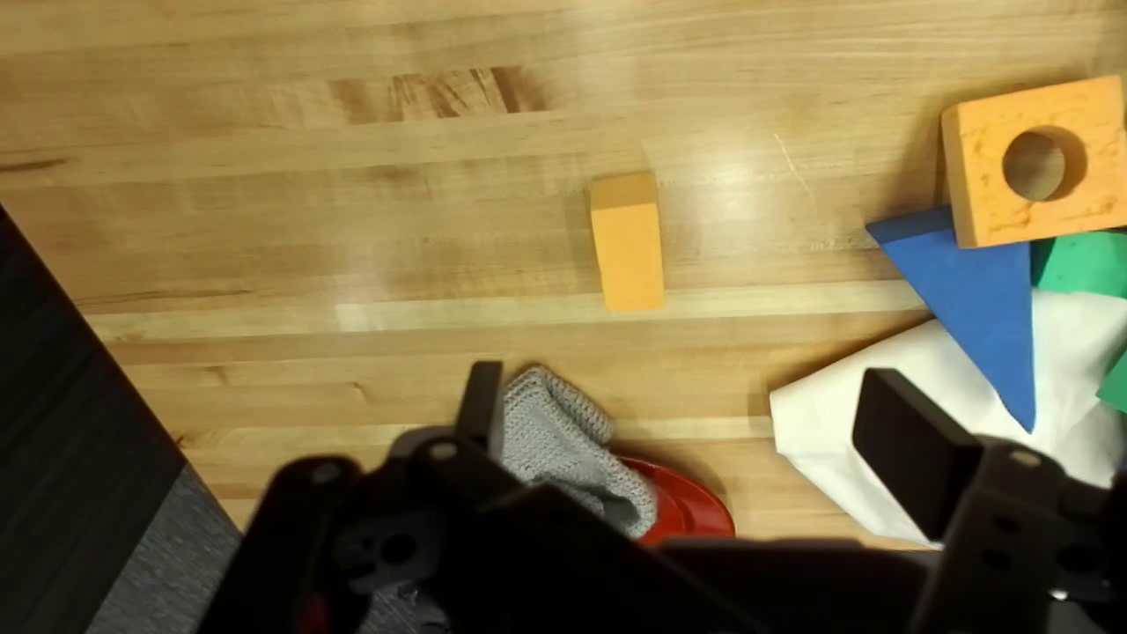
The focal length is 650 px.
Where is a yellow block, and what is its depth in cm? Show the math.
Pixel: (634, 251)
Opposite edges: (621, 175), (632, 310)
Size in pixels = √((632 − 621)² + (310 − 175)²) = 135 px
True size ≈ 8.1 cm
Distance = focal length × true size ÷ size in pixels = 650 × 8.1 ÷ 135 = 39.0 cm
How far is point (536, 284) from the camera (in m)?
0.43
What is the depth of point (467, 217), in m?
0.41
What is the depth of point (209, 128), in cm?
37.5
